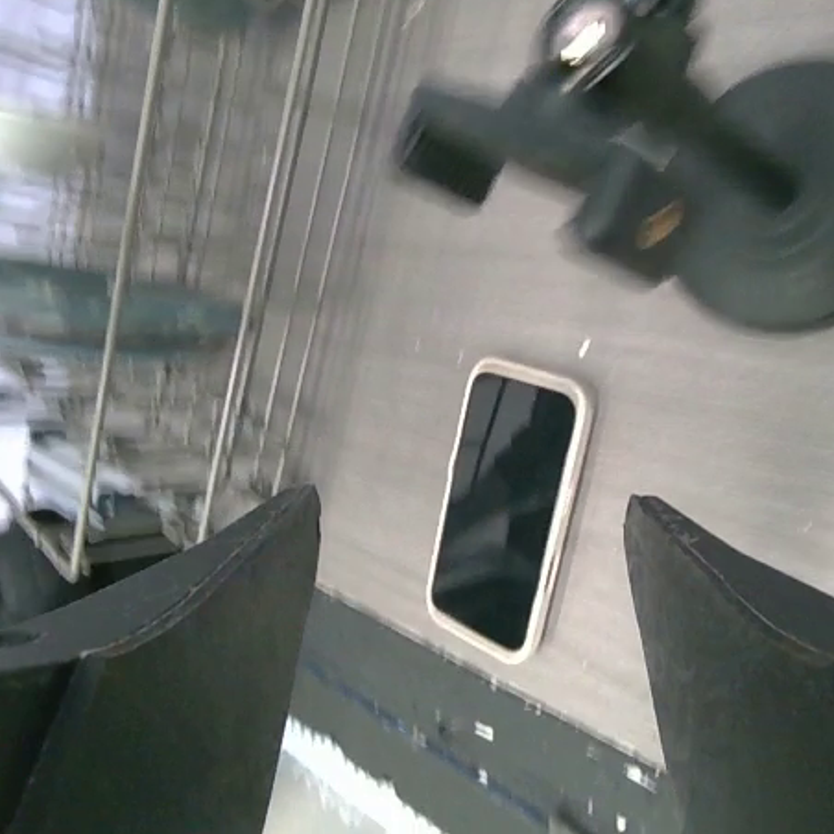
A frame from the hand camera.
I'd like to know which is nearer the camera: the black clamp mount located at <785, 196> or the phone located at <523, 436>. black clamp mount
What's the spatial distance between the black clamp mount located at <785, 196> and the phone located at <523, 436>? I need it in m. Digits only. 0.167
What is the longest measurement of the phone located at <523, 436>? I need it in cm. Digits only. 15.7
